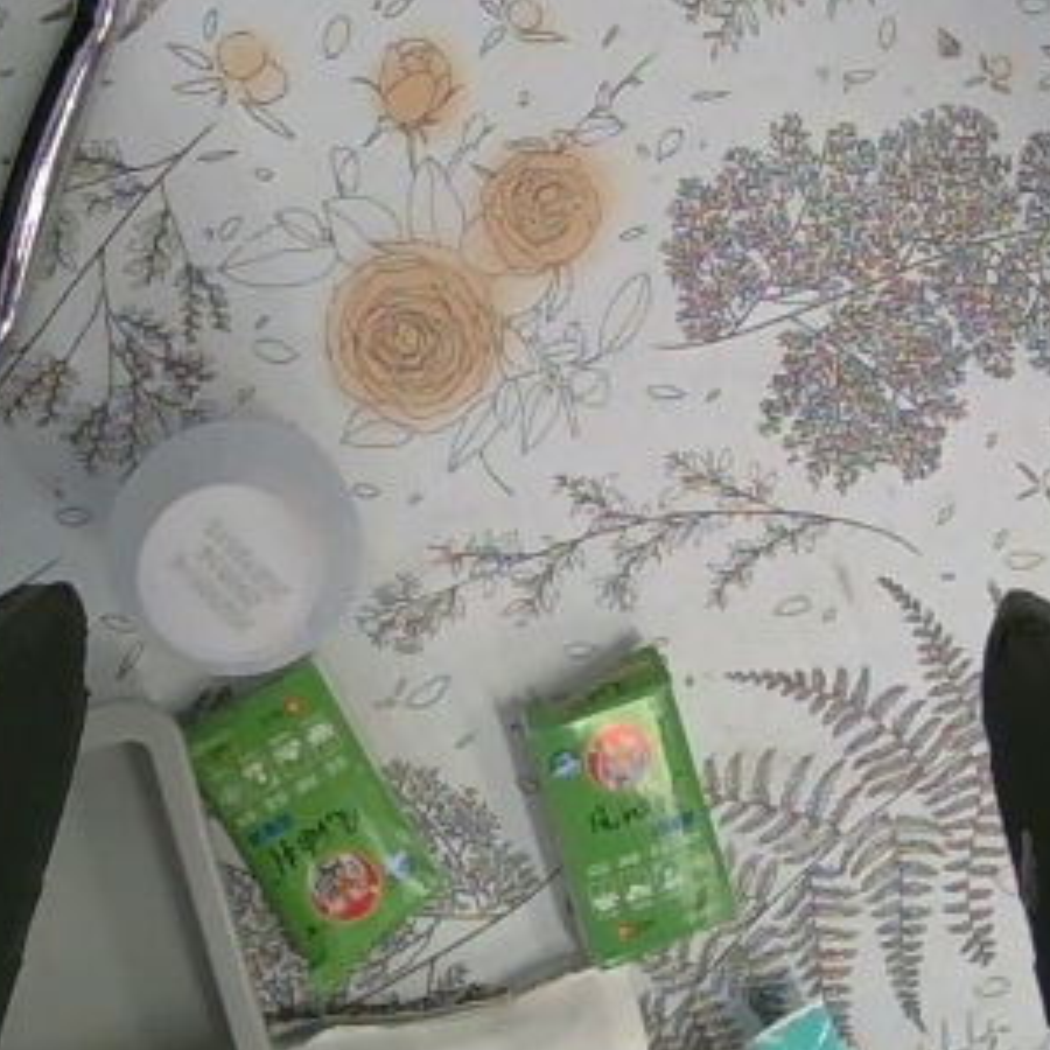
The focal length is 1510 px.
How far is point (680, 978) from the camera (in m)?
0.355
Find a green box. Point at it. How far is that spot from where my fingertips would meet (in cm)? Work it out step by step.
Where the fingertips would meet: at (520, 622), depth ≈ 14.9 cm
Green box: at (631, 834), depth ≈ 33.3 cm
Ahead = object depth - fingertip depth = 33.3 - 14.9 = 18.4 cm
Right of the fingertips ≈ 2.2 cm
Down from the fingertips ≈ 7.0 cm
Total distance = √(ahead² + right² + down²) = √(18.4² + 2.2² + 7.0²) = 19.8 cm
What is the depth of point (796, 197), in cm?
35.3
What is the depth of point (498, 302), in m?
0.342
